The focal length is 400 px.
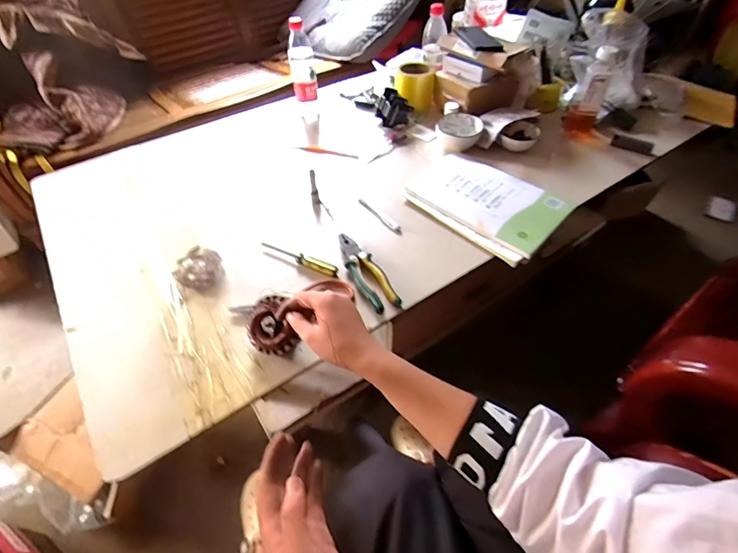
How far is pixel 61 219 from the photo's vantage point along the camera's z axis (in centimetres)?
80.7

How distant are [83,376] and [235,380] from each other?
233 millimetres

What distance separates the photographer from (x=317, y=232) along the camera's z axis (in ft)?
2.703

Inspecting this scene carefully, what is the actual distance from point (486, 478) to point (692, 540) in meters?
0.160

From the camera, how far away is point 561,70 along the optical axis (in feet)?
3.996

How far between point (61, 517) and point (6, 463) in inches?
7.03

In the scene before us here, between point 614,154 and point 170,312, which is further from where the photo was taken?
point 614,154

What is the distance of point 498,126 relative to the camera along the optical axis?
0.942 m

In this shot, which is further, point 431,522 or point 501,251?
point 501,251

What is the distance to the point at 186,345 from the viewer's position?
0.628m

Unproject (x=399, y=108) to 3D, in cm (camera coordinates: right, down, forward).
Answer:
(7.7, -42.1, 100.1)

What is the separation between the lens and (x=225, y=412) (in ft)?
1.834

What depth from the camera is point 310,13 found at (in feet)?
5.736

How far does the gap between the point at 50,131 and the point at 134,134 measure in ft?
0.721

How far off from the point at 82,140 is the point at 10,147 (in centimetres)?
18.0

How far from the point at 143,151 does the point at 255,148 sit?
266mm

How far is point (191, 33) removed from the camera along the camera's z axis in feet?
5.327

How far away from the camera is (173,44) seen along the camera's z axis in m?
1.588

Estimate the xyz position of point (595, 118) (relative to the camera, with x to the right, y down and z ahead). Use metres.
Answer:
(0.566, -0.395, 0.996)

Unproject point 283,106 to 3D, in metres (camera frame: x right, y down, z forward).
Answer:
(-0.237, -0.473, 1.109)

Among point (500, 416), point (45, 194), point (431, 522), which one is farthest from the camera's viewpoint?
point (45, 194)

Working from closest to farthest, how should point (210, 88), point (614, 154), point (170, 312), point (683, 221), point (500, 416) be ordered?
point (500, 416) → point (170, 312) → point (614, 154) → point (683, 221) → point (210, 88)

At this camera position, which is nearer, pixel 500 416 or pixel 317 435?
pixel 500 416
